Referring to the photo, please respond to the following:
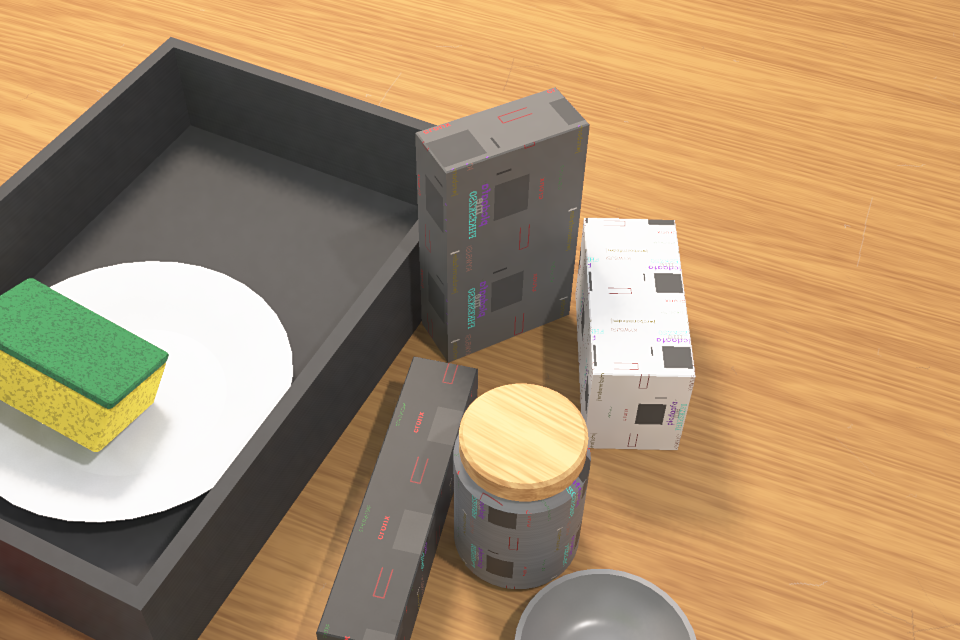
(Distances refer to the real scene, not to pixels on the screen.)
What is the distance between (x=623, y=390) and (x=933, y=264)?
290 millimetres

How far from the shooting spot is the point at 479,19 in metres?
1.00

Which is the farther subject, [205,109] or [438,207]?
[205,109]

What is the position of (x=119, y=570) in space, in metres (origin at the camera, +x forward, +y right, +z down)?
(0.649, -0.199, 0.138)

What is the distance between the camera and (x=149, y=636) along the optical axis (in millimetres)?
577

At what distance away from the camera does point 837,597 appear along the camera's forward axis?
64.8 centimetres

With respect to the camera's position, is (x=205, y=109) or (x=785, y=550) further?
(x=205, y=109)

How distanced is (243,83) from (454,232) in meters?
0.26

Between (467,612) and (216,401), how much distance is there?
0.21 m

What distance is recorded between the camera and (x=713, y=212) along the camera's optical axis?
0.85 m

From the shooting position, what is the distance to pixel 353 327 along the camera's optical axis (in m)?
0.67

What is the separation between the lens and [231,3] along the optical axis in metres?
1.01

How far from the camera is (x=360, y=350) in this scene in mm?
695

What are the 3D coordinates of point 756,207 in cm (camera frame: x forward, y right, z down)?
(85.4, 20.1, -8.2)

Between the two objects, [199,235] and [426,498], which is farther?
[199,235]

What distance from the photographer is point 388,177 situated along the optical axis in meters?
0.84

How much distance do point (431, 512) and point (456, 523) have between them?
0.057 feet
